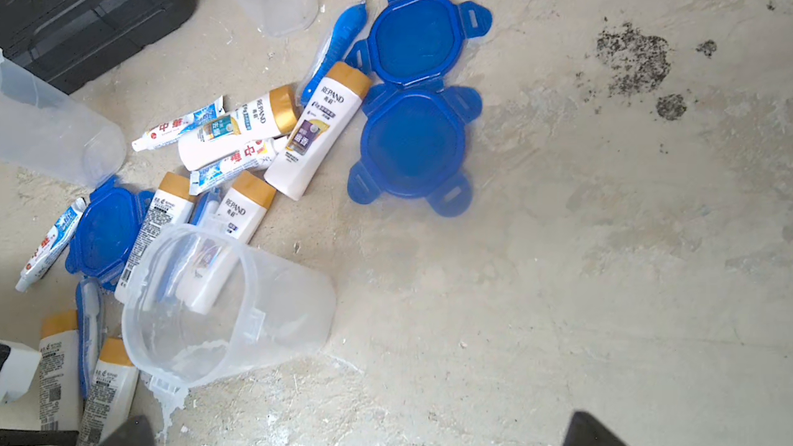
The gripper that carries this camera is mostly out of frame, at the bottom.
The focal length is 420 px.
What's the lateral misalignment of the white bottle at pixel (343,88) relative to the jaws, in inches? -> left 0.5 inches
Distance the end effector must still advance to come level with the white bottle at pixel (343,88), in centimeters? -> approximately 30.1 centimeters
